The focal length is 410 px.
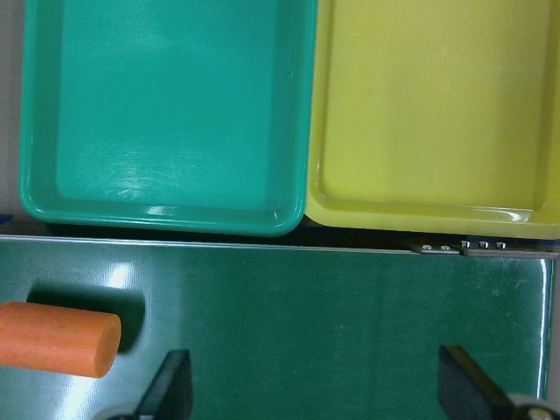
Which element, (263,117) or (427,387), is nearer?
(427,387)

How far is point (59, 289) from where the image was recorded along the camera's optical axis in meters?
0.319

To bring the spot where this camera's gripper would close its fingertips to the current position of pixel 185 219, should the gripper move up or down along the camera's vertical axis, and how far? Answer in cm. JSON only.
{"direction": "up", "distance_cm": 5.0}

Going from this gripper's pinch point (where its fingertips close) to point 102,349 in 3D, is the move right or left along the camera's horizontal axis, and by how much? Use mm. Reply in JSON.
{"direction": "left", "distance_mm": 140}

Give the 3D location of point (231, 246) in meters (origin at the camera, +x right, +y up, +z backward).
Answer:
(-0.039, -0.028, -0.318)

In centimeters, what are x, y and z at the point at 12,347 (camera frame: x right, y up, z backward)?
(-19.1, -9.8, -28.6)

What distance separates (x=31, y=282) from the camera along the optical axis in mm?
319

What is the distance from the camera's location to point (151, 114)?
37.2 cm

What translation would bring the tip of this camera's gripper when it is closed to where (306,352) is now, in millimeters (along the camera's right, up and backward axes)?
(8, -54, -160)

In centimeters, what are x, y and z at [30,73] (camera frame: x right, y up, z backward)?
(-21.8, 11.9, -35.0)

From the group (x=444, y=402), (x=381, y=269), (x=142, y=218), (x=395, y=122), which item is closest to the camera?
(x=444, y=402)

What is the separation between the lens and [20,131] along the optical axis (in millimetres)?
353

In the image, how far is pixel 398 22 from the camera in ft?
1.215

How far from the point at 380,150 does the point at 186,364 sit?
290 millimetres

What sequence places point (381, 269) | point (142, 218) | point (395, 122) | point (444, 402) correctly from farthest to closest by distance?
point (395, 122), point (142, 218), point (381, 269), point (444, 402)

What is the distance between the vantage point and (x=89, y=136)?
37.3 centimetres

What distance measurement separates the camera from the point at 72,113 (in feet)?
1.221

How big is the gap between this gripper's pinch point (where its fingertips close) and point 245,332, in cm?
16.9

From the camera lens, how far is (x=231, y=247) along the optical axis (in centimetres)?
31.7

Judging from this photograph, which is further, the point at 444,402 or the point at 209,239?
the point at 209,239

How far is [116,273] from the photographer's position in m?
0.318

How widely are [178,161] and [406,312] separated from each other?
0.236 m

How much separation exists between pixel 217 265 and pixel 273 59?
19.1 cm

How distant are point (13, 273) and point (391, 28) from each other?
38.2 centimetres

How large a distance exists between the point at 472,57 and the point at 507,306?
223 mm

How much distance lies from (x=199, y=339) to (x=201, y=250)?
0.233ft

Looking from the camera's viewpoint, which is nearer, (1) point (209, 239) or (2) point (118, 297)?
(2) point (118, 297)
